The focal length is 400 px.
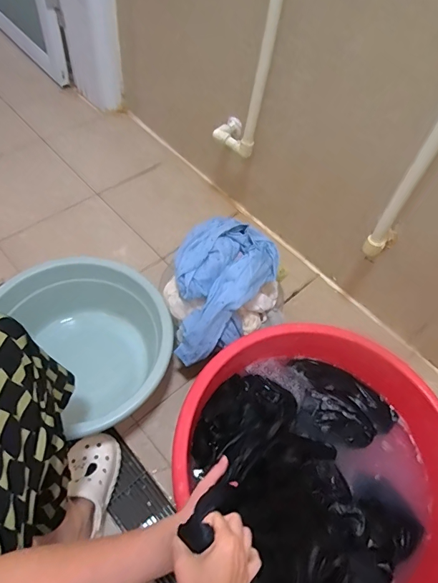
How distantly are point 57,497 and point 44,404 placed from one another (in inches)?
7.02

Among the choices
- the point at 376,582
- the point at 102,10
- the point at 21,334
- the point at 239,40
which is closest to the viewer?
the point at 21,334

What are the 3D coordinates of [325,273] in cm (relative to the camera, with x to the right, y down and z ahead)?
(30.6, -5.2, 114.2)

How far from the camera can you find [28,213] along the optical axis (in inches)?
46.80

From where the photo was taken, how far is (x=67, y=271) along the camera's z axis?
0.910 metres

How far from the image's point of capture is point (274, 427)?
758 millimetres

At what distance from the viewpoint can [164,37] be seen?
4.266 ft

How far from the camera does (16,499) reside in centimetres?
44.2

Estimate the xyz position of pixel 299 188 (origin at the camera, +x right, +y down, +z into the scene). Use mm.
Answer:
(211, -271, 1046)

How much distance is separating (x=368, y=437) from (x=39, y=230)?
1.038 meters

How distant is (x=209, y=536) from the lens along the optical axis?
1.404 ft

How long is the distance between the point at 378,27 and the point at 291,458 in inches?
31.27

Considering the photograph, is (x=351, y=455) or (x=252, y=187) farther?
(x=252, y=187)

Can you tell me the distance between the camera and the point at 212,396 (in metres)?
0.779

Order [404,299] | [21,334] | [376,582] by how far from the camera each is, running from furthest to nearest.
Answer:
[404,299] > [376,582] > [21,334]

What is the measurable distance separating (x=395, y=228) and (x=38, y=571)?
869 millimetres

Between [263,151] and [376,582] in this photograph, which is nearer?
[376,582]

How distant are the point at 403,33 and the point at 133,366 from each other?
0.912 m

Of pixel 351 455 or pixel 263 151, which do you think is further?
pixel 263 151

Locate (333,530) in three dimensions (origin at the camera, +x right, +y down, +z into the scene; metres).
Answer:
(0.179, 0.373, 0.623)

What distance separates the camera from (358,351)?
81.3cm

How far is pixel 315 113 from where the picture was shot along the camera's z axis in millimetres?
890

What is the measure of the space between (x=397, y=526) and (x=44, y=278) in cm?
85.0
